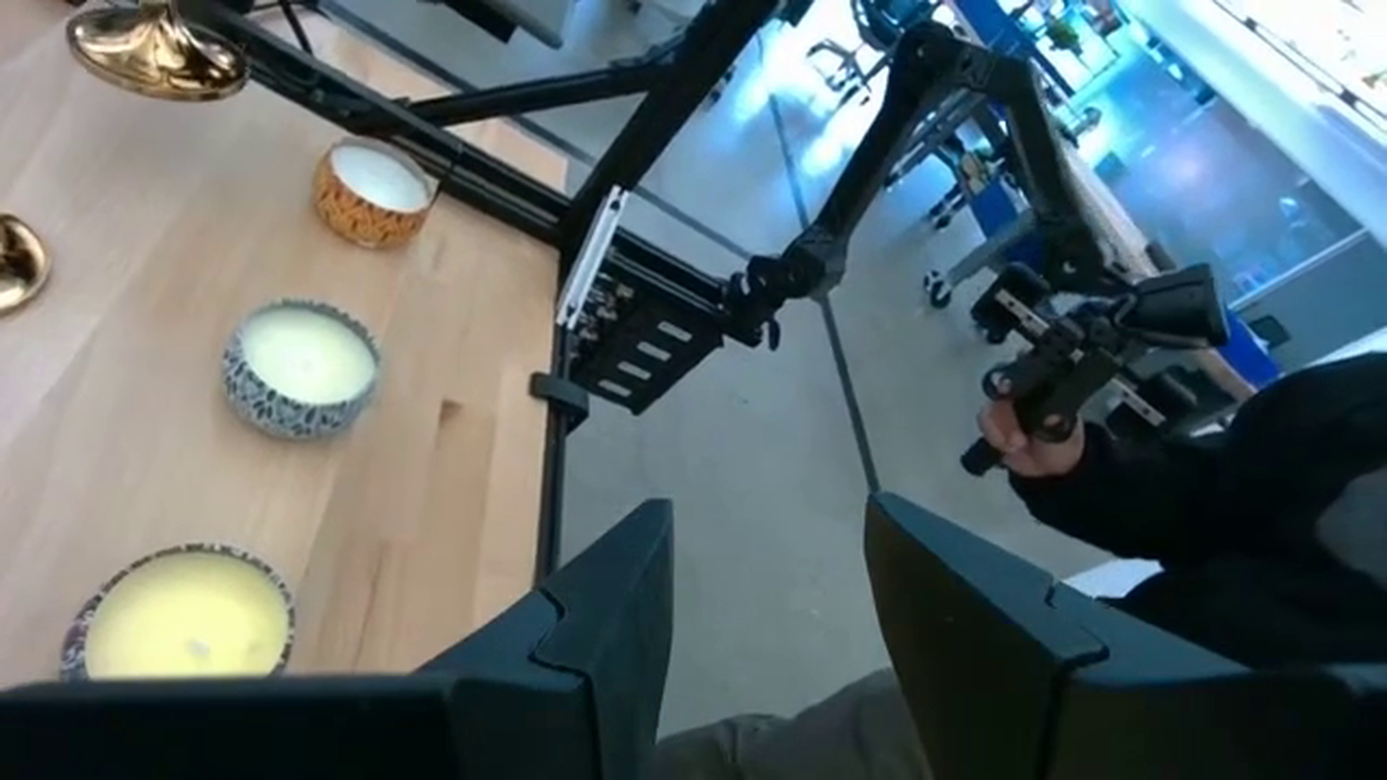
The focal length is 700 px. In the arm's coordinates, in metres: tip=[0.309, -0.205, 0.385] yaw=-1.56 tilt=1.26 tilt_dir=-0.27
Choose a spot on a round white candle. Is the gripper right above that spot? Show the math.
Round white candle: pixel (310, 358)
Going straight down, the gripper lands: below the picture
Error right in the picture ≈ -0.067 m
Error up in the picture ≈ 0.174 m
Picture right, in the arm's axes = (cos(yaw), sin(yaw)) = (cos(-1.56), sin(-1.56)) = (0.011, -1.000)
Picture up, in the arm's axes = (-sin(yaw), cos(yaw)) = (1.000, 0.011)
Move = error right * picture right + error up * picture up = -0.067 * (0.011, -1.000) + 0.174 * (1.000, 0.011) = (0.173, 0.069) m
Target = tip + move = (0.309, -0.205) + (0.173, 0.069) = (0.482, -0.136) m
Length of the move = sqrt(0.173^2 + 0.069^2) = 0.186 m
Lined up (within 0.02 m)? 0.186 >= 0.02, so no
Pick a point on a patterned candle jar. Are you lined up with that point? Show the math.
Patterned candle jar: pixel (373, 202)
Going straight down, the gripper lands: below the picture
Error right in the picture ≈ -0.082 m
Error up in the picture ≈ 0.291 m
Picture right, in the arm's axes = (cos(yaw), sin(yaw)) = (cos(-1.56), sin(-1.56)) = (0.011, -1.000)
Picture up, in the arm's axes = (-sin(yaw), cos(yaw)) = (1.000, 0.011)
Move = error right * picture right + error up * picture up = -0.082 * (0.011, -1.000) + 0.291 * (1.000, 0.011) = (0.290, 0.085) m
Target = tip + move = (0.309, -0.205) + (0.290, 0.085) = (0.599, -0.120) m
Length of the move = sqrt(0.290^2 + 0.085^2) = 0.302 m
Lined up (within 0.02 m)? 0.302 >= 0.02, so no
